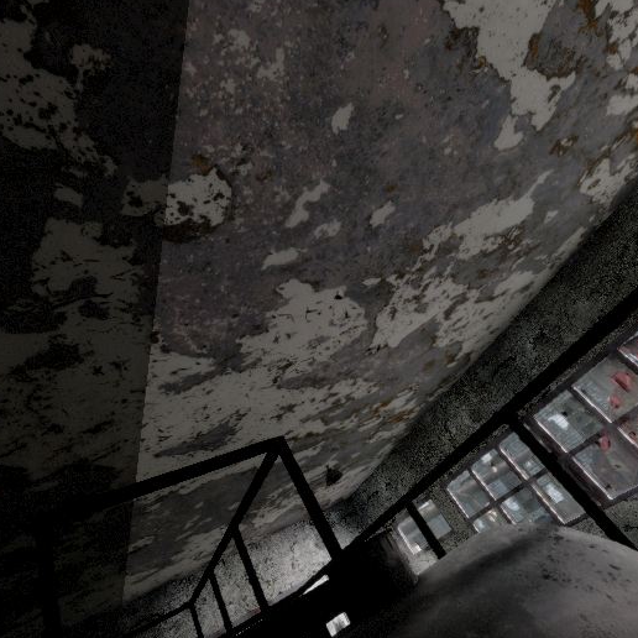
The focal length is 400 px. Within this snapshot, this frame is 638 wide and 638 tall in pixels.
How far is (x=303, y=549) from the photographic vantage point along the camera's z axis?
48.2ft

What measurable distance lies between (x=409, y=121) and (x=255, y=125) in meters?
1.66

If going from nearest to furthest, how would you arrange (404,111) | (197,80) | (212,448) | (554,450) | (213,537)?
(197,80) → (404,111) → (212,448) → (554,450) → (213,537)

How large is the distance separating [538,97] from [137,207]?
15.0ft

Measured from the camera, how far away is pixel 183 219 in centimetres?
343

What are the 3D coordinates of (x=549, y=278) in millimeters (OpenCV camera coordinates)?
(5311, -920, 9451)

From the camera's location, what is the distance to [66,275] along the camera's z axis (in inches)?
127

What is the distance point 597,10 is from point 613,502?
372 inches

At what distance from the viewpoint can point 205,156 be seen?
3143 millimetres

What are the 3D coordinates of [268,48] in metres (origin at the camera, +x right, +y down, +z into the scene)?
(-0.36, -1.92, 2.83)

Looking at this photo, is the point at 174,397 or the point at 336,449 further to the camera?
the point at 336,449

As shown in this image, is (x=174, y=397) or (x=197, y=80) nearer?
(x=197, y=80)

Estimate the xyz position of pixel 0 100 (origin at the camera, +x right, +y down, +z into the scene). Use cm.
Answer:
(-188, -128, 226)

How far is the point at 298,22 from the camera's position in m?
2.82

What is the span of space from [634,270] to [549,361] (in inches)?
103

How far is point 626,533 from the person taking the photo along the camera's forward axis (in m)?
8.90

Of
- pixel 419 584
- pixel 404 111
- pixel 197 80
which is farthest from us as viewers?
pixel 404 111

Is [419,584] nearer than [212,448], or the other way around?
[419,584]

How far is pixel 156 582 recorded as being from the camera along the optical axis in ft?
37.6

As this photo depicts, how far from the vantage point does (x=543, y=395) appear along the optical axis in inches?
392

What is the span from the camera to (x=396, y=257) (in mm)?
5579

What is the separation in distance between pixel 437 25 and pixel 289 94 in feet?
4.64

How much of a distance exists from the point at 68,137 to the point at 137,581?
12.0 meters
